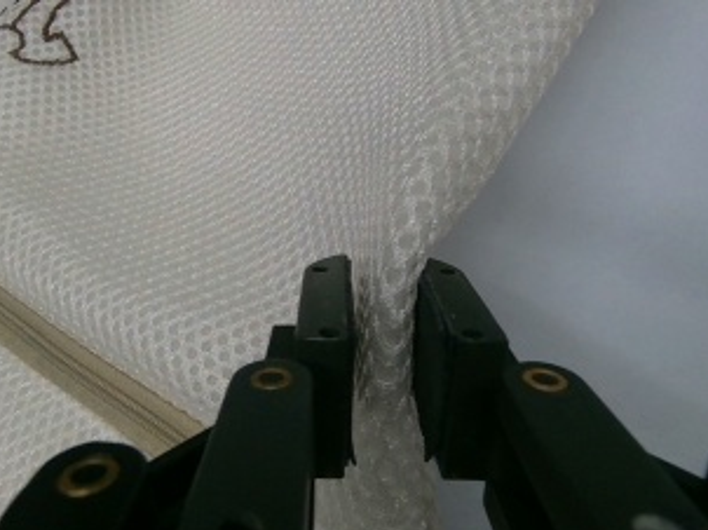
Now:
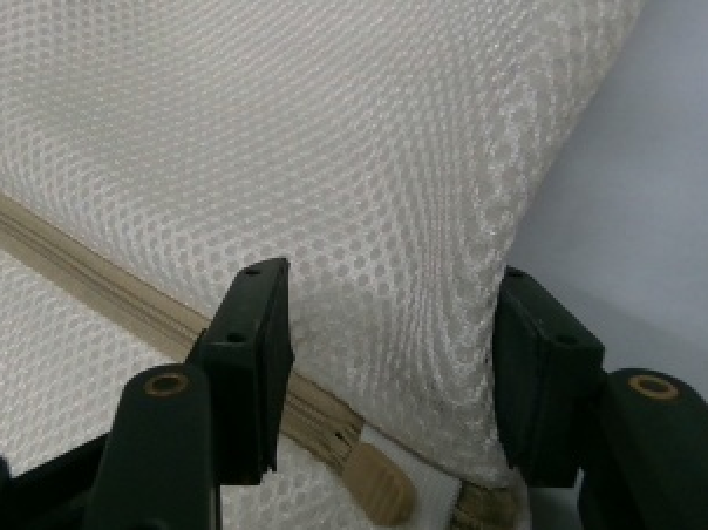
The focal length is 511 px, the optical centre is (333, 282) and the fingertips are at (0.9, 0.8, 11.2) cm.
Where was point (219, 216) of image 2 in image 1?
[165, 296]
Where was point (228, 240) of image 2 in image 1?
[171, 319]
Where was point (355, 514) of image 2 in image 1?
out of view
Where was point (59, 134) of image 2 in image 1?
[26, 212]
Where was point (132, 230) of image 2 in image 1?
[86, 308]
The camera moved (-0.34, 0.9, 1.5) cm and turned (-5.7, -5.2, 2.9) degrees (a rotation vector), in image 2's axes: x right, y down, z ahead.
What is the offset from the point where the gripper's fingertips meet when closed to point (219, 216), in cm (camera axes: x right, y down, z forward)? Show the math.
Match in image 1: (165, 296)
Lens distortion: small
With the camera's turn undone = (165, 296) rotated by (5.7, 5.2, -2.9) degrees = (214, 253)
Disparity in y = 253 − 216 = 37 px
Pixels from centre = 253 − 282 = -29 px
Depth = (focal length × move down − pixels from centre × move ahead) / disparity = (511 × 0.9 − (-29) × 1.5) / 37 = (459.9 − (-43.5)) / 37 = 503.4 / 37 = 13.6 cm
Right of the camera = (x − centre x) × depth / focal length = (219 − 333) × 13.6 / 511 = -3.0 cm
Down from the camera = (y − centre y) × depth / focal length = (216 − 282) × 13.6 / 511 = -1.8 cm
From the fingertips = (right, down, depth) − fingertips = (-3.0, -1.8, 13.6) − (0.9, 0.8, 11.2) = (-3.9, -2.6, 2.4) cm
Would closing now pinch that exact spot? no
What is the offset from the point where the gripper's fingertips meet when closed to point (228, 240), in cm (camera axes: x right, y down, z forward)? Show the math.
Match in image 1: (171, 319)
Lens distortion: small
With the camera's turn undone = (171, 319) rotated by (5.7, 5.2, -2.9) degrees = (222, 275)
Disparity in y = 275 − 240 = 35 px
Pixels from centre = 275 − 282 = -7 px
Depth = (focal length × move down − pixels from centre × move ahead) / disparity = (511 × 0.9 − (-7) × 1.5) / 35 = (459.9 − (-10.5)) / 35 = 470.4 / 35 = 13.4 cm
Right of the camera = (x − centre x) × depth / focal length = (228 − 333) × 13.4 / 511 = -2.8 cm
Down from the camera = (y − centre y) × depth / focal length = (240 − 282) × 13.4 / 511 = -1.1 cm
From the fingertips = (right, down, depth) − fingertips = (-2.8, -1.1, 13.4) − (0.9, 0.8, 11.2) = (-3.7, -1.9, 2.2) cm
Would closing now pinch that exact spot? no
